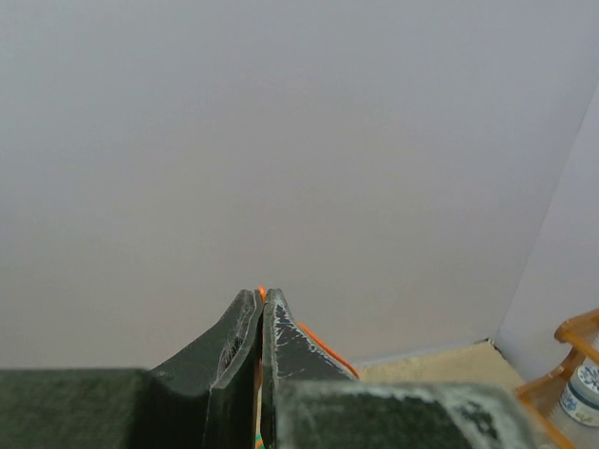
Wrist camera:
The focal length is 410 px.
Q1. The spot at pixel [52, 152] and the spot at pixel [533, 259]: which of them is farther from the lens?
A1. spot at pixel [533, 259]

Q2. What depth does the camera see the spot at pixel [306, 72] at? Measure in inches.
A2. 22.5

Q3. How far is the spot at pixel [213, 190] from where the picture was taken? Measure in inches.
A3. 24.5

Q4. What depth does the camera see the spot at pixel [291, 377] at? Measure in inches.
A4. 1.3

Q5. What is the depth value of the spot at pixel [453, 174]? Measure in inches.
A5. 28.9

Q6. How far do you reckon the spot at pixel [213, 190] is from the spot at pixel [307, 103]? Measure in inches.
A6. 7.5

